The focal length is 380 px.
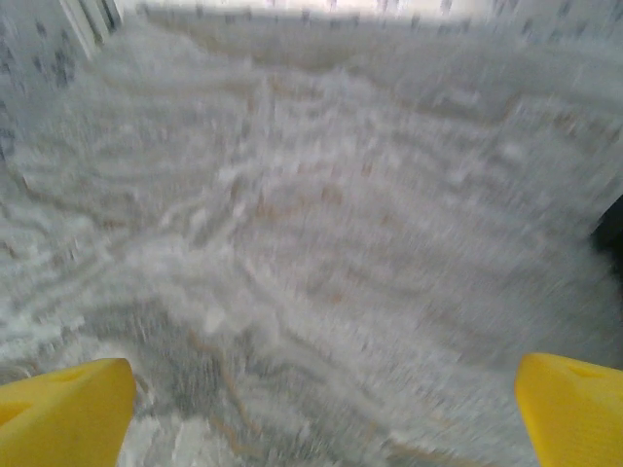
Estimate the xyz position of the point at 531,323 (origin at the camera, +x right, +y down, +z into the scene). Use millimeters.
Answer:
(116, 48, 203)

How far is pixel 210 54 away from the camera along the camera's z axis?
1.157 feet

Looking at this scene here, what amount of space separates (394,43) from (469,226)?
22.0cm

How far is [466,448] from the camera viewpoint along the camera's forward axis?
0.556 feet

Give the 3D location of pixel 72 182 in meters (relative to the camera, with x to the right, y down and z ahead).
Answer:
(-0.168, -0.036, 0.260)

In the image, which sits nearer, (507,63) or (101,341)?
(101,341)

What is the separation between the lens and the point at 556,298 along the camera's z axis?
212mm

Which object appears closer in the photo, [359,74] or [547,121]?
[547,121]

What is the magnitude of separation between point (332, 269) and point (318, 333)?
39mm

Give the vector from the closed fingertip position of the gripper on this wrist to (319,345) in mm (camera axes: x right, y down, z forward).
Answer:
(0, 22, 104)

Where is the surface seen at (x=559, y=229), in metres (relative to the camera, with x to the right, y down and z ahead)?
(0.153, -0.003, 0.239)

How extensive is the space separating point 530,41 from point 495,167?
0.626 ft

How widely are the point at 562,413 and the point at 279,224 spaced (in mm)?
185

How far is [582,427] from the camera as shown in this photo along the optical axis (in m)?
0.071

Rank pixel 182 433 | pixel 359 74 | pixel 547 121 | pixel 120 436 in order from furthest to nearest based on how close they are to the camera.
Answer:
pixel 359 74 → pixel 547 121 → pixel 182 433 → pixel 120 436

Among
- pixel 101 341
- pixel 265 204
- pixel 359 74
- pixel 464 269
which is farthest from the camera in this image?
pixel 359 74

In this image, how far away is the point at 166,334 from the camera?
0.653ft

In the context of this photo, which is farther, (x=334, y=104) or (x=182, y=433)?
(x=334, y=104)

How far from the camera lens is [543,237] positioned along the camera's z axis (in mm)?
235

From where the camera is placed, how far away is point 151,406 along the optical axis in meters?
0.179

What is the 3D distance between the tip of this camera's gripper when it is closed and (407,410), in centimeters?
10.6

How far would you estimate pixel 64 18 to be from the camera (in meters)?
0.371

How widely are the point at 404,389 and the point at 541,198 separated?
0.532 feet

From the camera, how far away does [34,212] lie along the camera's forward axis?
0.246 m

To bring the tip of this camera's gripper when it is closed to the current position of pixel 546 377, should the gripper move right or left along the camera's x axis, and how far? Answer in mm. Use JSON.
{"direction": "right", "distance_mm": 48}

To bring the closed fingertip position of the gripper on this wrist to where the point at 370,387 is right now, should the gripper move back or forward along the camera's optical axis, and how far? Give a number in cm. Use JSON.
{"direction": "forward", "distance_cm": 9.1}

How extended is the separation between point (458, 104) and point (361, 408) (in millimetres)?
249
